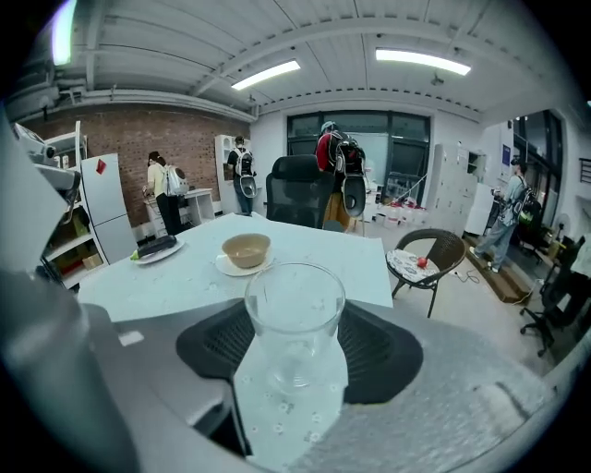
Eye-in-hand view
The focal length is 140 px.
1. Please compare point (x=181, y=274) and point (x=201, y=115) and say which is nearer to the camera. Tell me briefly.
Closer: point (x=181, y=274)
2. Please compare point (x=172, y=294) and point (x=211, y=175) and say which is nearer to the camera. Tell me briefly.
Closer: point (x=172, y=294)
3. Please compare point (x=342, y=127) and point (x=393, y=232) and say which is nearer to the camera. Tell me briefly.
Closer: point (x=393, y=232)
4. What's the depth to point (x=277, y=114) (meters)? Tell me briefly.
That's 3.04 meters.
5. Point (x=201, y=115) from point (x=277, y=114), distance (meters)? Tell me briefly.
It's about 1.89 meters.
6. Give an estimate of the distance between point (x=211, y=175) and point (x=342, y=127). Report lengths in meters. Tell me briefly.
Close to 3.37 meters.
